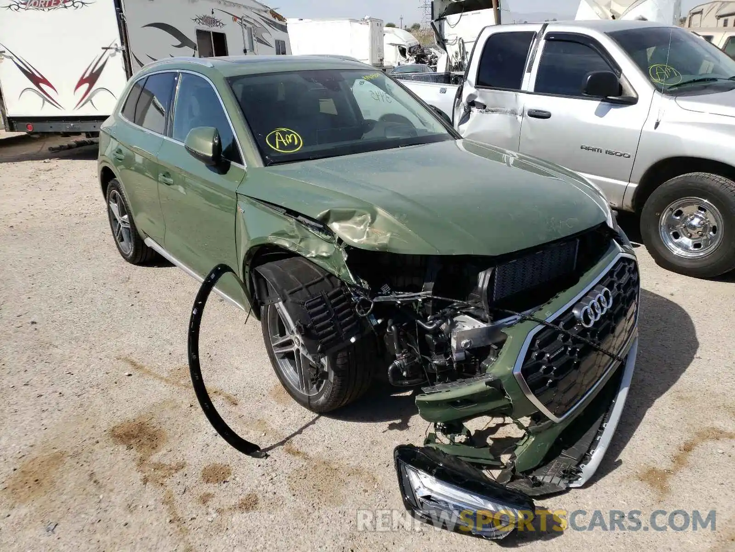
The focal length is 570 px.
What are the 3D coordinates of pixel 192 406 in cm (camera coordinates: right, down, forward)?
(-105, 78, 339)

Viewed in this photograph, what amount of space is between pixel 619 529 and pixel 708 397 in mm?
1267

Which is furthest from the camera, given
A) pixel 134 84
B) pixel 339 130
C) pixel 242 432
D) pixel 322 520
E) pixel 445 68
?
pixel 445 68

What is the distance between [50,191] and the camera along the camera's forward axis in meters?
8.99

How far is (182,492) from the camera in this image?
270 centimetres

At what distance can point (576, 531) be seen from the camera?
2.38 metres

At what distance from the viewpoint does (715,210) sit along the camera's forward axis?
450 centimetres

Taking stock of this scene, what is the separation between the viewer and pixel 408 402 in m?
3.29

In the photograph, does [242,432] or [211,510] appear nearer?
[211,510]

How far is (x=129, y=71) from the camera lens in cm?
1084

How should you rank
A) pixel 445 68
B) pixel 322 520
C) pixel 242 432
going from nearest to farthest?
pixel 322 520 < pixel 242 432 < pixel 445 68

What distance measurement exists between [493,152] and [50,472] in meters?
3.15

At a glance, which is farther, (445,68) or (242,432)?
(445,68)

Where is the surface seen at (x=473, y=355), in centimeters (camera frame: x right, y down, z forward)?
(47, 35, 252)

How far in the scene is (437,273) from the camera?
2596mm

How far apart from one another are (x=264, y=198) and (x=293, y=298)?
61 centimetres

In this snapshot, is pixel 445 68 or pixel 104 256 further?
pixel 445 68

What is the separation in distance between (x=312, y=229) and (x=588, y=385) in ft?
4.89

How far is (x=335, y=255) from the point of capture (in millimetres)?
2678

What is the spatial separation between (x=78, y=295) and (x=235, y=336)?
5.92 feet

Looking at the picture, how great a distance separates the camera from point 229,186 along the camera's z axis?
3.32m

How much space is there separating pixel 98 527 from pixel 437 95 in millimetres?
5886

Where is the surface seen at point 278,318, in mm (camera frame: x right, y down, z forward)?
(-508, 239, 3221)
